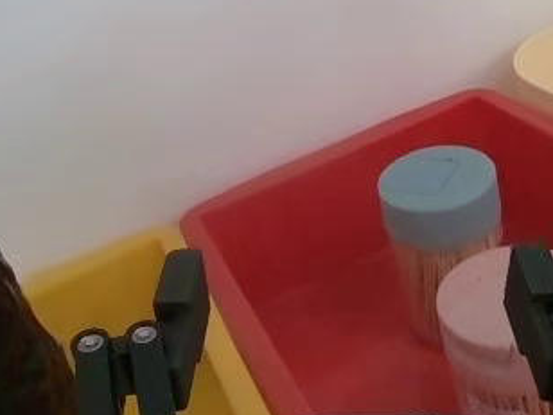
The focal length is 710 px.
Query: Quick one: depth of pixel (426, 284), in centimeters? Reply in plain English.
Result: Along the camera's viewing axis, pixel (426, 284) is 29.6 cm out.
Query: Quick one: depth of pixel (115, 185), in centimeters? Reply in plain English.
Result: Along the camera's viewing axis, pixel (115, 185) is 33.9 cm out.
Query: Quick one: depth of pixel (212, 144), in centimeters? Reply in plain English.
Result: Along the camera's viewing axis, pixel (212, 144) is 35.1 cm out.
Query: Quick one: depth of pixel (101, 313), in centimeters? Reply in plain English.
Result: Along the camera's viewing axis, pixel (101, 313) is 33.8 cm out.
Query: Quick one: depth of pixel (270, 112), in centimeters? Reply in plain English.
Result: Along the camera's viewing axis, pixel (270, 112) is 35.9 cm out.
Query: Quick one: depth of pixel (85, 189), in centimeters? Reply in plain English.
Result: Along the camera's viewing axis, pixel (85, 189) is 33.3 cm out.
